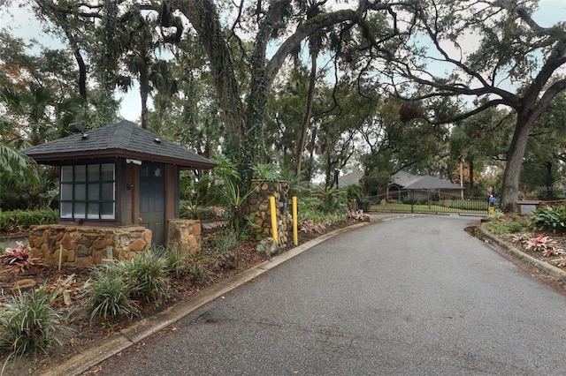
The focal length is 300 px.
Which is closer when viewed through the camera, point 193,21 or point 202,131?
point 193,21

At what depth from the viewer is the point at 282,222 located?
771 centimetres

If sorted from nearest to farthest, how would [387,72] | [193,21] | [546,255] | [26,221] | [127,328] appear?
[127,328], [546,255], [193,21], [26,221], [387,72]

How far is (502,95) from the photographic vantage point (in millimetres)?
15266

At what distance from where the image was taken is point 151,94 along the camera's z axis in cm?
1666

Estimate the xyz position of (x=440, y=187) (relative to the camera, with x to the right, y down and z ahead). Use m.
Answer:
(18.67, -0.05, 35.25)

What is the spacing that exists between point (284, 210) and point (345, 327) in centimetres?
470

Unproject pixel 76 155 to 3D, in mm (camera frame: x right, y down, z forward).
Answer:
(-3456, -540, 4988)

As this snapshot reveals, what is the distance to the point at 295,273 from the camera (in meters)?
5.37

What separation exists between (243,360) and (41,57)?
62.2 feet

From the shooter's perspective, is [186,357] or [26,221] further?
[26,221]

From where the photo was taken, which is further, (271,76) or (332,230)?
(332,230)

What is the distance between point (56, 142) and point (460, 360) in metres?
7.06

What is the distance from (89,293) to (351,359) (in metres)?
3.04

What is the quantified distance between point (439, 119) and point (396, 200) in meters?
14.3

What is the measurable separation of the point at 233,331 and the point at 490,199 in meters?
24.6

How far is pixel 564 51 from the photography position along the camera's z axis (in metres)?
12.7

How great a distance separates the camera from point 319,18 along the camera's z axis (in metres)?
9.65

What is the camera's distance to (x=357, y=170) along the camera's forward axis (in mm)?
42906

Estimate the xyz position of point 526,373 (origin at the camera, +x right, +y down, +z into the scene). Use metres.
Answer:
(1.98, 1.51, 2.42)

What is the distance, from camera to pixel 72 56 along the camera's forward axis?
15609 millimetres

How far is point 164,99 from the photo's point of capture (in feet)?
56.1

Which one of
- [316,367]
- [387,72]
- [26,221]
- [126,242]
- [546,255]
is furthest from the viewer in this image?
[387,72]
